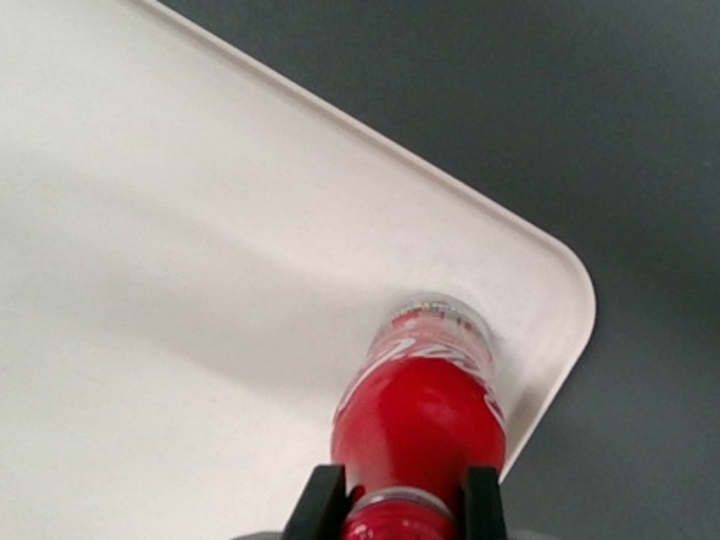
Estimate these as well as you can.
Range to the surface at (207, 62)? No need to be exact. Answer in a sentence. It's 310 mm away.
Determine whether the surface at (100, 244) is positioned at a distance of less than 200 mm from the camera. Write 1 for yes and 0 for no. 0
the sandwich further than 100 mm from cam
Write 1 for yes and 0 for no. I can't tell, because I don't see any sandwich.
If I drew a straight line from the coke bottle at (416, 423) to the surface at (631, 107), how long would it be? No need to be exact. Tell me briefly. About 200 mm, straight-line.
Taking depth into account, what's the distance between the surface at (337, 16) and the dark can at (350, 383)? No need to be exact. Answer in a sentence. I don't see any dark can in this image.
